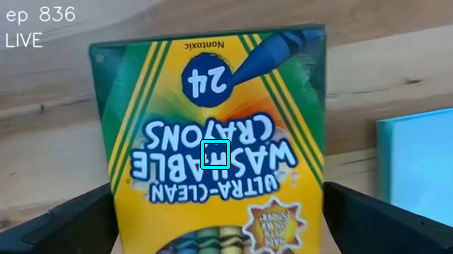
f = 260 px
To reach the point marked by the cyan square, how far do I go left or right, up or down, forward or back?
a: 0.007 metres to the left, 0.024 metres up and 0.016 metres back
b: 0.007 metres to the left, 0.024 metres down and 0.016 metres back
a
